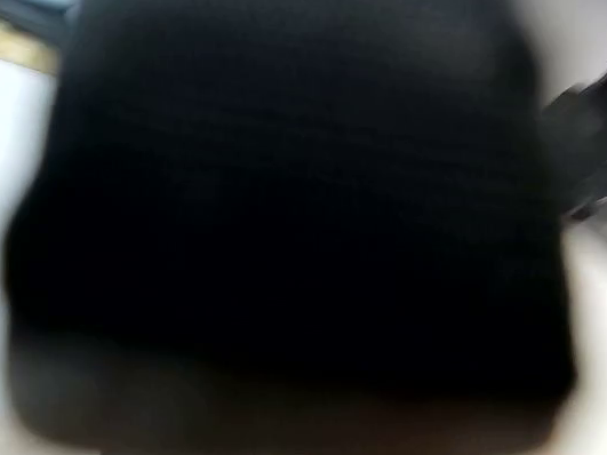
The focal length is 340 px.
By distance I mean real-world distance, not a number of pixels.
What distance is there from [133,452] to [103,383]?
0.01 m

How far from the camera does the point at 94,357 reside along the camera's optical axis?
0.207 ft

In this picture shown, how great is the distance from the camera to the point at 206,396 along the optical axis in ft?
0.21

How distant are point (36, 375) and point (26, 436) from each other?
0.035 feet

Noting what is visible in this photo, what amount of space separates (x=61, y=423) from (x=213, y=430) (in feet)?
0.09

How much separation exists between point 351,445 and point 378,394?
0.01m

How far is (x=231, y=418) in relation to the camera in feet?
0.21

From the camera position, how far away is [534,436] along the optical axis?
0.08 metres

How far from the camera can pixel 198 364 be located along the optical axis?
2.56 inches

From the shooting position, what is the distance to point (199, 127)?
7.5 cm

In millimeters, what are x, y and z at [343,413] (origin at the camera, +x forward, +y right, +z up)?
(68, 8, -37)

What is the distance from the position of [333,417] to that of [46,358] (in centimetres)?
5.7

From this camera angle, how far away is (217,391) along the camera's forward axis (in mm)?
65

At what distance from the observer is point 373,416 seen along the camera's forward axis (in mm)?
69

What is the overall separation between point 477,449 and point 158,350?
0.07 m

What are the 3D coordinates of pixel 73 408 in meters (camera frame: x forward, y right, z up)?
(0.061, -0.043, -0.034)

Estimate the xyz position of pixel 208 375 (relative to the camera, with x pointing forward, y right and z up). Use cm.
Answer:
(6.5, -1.8, -2.9)

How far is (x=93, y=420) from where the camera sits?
0.06 m
